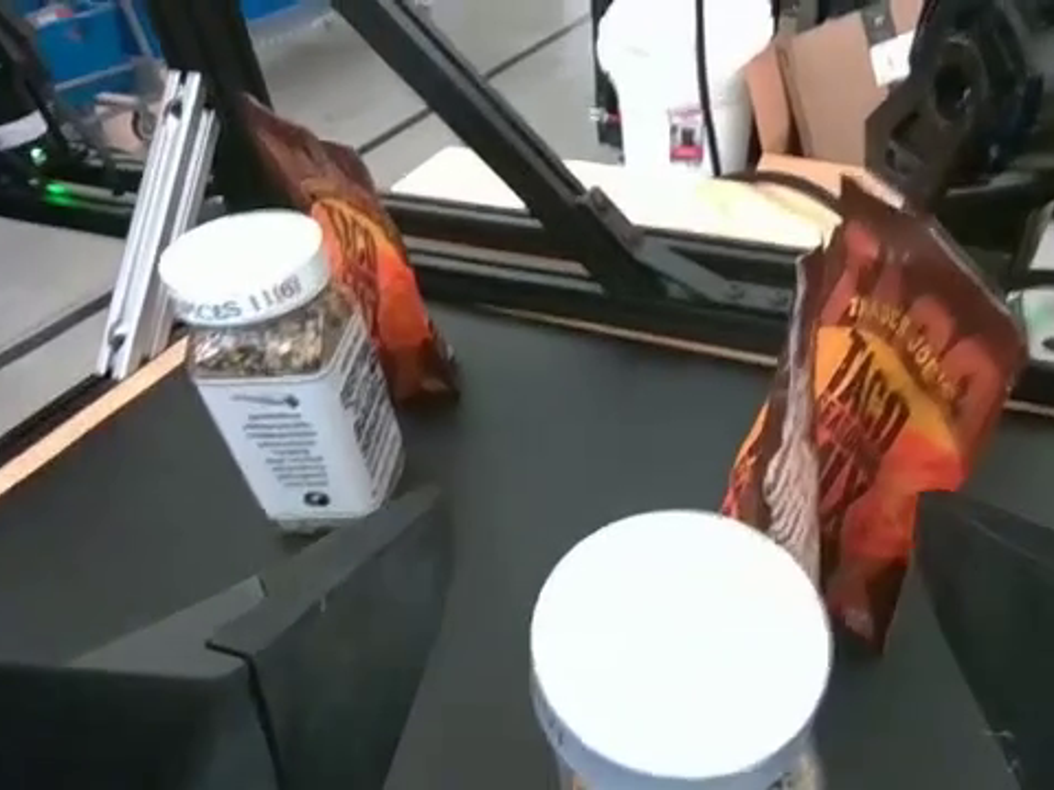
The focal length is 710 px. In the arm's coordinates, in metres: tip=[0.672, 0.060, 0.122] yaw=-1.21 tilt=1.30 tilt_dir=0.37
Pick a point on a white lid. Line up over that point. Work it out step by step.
White lid: at (679, 622)
Spot straight below the gripper: (687, 559)
Offset right in the picture: about -0.002 m
Offset up in the picture: about -0.010 m
Picture right, in the arm's axes = (cos(yaw), sin(yaw)) = (cos(-1.21), sin(-1.21)) = (0.353, -0.936)
Picture up, in the arm's axes = (-sin(yaw), cos(yaw)) = (0.936, 0.353)
Move = offset right * picture right + offset up * picture up = -0.002 * (0.353, -0.936) + (-0.010) * (0.936, 0.353) = (-0.010, -0.002) m
Goal = tip + move = (0.672, 0.060) + (-0.010, -0.002) = (0.662, 0.058) m
Distance to move = sqrt((-0.010)^2 + (-0.002)^2) = 0.010 m
Lined up to begin with (within 0.02 m)? 0.010 < 0.02, so yes
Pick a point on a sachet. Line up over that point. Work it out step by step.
Sachet: at (879, 439)
Spot straight below the gripper: (687, 559)
Offset right in the picture: about 0.055 m
Offset up in the picture: about 0.067 m
Picture right, in the arm's axes = (cos(yaw), sin(yaw)) = (cos(-1.21), sin(-1.21)) = (0.353, -0.936)
Picture up, in the arm's axes = (-sin(yaw), cos(yaw)) = (0.936, 0.353)
Move = offset right * picture right + offset up * picture up = 0.055 * (0.353, -0.936) + 0.067 * (0.936, 0.353) = (0.082, -0.028) m
Goal = tip + move = (0.672, 0.060) + (0.082, -0.028) = (0.754, 0.032) m
Distance to move = sqrt(0.082^2 + (-0.028)^2) = 0.087 m
Lined up to begin with (within 0.02 m)? 0.087 >= 0.02, so no
